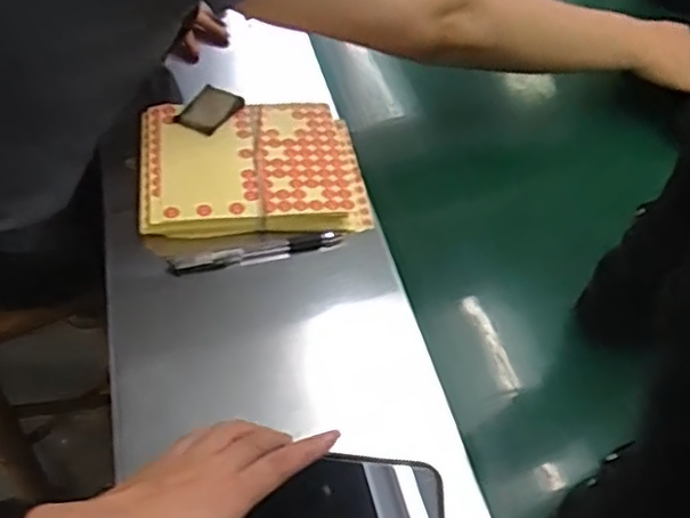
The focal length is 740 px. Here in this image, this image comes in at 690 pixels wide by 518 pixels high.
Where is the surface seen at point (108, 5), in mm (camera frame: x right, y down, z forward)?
(-203, -218, 626)

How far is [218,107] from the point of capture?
706mm

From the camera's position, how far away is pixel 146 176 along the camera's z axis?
0.683m

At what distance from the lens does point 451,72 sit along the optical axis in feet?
2.633

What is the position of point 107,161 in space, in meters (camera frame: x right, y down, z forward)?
(-0.227, -0.094, 0.699)

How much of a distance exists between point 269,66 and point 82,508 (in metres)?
0.604

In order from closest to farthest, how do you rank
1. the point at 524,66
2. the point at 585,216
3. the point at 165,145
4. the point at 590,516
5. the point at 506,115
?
1. the point at 590,516
2. the point at 165,145
3. the point at 524,66
4. the point at 506,115
5. the point at 585,216

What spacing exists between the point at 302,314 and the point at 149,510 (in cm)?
65.1

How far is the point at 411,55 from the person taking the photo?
749mm

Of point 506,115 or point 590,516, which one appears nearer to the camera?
point 590,516

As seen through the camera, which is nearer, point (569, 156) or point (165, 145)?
point (165, 145)

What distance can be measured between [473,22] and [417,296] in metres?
0.475

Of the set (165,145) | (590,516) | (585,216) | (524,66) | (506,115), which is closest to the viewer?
(590,516)

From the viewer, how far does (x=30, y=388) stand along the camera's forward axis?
145.6 cm

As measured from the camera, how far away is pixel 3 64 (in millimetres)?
734

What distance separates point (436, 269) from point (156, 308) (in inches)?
15.60

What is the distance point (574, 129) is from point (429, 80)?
0.217m

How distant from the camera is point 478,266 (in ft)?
3.468

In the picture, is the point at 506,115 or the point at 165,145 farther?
the point at 506,115

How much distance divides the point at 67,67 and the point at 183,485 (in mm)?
461

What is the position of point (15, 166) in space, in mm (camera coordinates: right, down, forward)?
(-322, -91, 707)

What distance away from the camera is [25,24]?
26.35 inches

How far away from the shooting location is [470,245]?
3.423 feet
